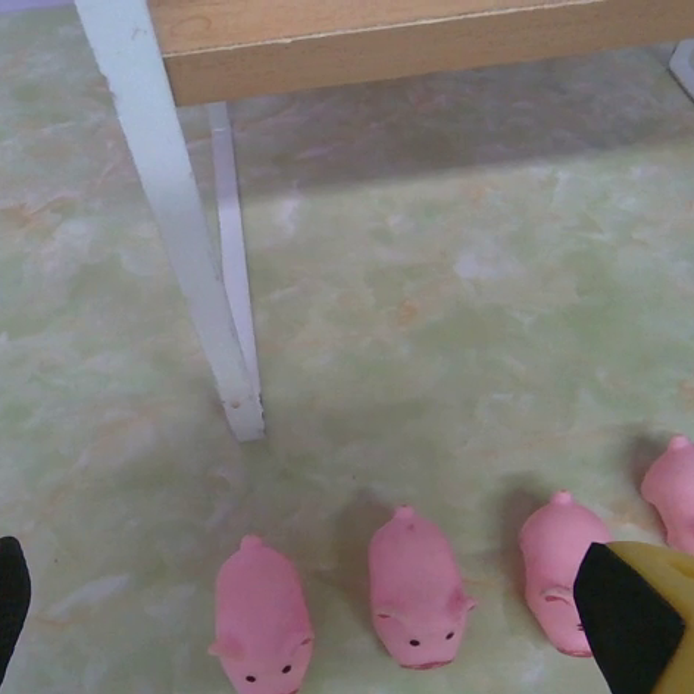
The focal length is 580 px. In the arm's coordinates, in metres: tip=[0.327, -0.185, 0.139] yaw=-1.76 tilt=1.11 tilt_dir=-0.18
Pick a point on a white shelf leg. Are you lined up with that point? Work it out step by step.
White shelf leg: at (180, 219)
Going straight down, the gripper lands at: (314, 632)
Gap right in the image ≈ -0.029 m
Gap up in the image ≈ 0.073 m
Image right, in the arm's axes = (cos(yaw), sin(yaw)) = (cos(-1.76), sin(-1.76)) = (-0.188, -0.982)
Image up, in the arm's axes = (-sin(yaw), cos(yaw)) = (0.982, -0.188)
Move = gap right × image right + gap up × image up = -0.029 × (-0.188, -0.982) + 0.073 × (0.982, -0.188) = (0.077, 0.015) m
Target = tip + move = (0.327, -0.185) + (0.077, 0.015) = (0.404, -0.170) m
Length of the move = √(0.077² + 0.015²) = 0.078 m
Lined up (within 0.02 m)? 0.078 ≥ 0.02, so no
